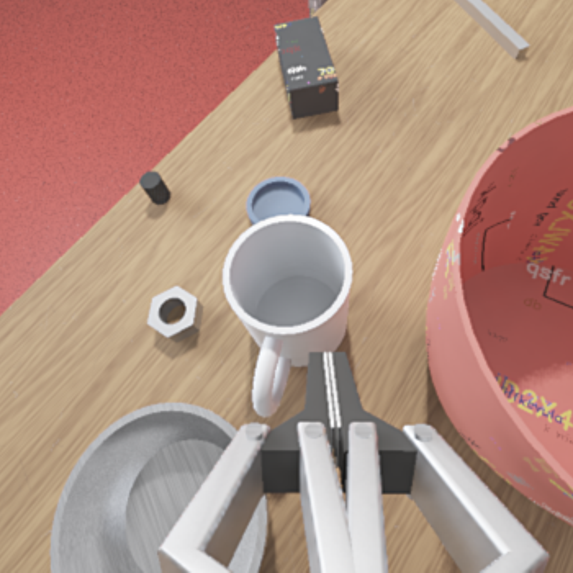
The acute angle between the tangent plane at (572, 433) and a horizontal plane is 0 degrees.
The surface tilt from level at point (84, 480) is 84 degrees.
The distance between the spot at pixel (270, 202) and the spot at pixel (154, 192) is 95 mm.
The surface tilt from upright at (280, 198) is 90 degrees.
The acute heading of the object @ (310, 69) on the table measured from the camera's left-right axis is 81 degrees.
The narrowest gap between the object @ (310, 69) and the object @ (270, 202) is 72 mm.
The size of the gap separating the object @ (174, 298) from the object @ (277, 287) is 37 mm.
